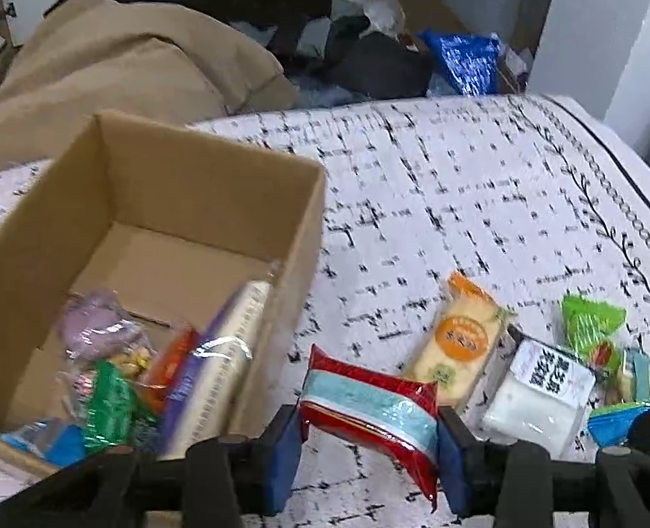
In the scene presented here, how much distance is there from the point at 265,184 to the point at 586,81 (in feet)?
2.473

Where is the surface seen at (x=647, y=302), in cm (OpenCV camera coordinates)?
(23.6, 2.6, 32.5)

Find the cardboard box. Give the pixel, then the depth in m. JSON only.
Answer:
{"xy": [298, 242], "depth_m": 0.239}

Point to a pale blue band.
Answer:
[371, 411]

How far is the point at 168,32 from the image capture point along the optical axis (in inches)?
27.51

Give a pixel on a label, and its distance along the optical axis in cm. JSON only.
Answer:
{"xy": [540, 394], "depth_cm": 25.5}

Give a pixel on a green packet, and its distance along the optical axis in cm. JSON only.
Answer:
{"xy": [592, 325], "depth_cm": 28.2}

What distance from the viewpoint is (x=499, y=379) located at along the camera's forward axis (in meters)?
0.268

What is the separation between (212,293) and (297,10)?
119.7 centimetres

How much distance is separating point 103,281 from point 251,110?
583 mm

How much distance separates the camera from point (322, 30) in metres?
1.239

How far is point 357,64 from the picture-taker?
127.4cm

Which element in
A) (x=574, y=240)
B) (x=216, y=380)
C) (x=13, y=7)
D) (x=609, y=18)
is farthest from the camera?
(x=13, y=7)

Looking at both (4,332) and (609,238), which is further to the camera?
(609,238)

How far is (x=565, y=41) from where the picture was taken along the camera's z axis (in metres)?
0.814

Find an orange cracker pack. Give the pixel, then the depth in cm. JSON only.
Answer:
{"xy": [461, 342], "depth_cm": 27.7}

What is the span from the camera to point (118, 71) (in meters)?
0.593

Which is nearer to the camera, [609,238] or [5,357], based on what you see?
[5,357]

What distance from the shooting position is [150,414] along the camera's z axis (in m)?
0.237

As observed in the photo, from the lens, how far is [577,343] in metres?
0.281

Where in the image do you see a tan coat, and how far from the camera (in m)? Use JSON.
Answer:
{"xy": [118, 68], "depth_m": 0.601}

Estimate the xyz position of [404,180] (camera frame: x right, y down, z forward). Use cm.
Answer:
(6.1, -6.5, 39.6)

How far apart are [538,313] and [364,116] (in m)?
0.227
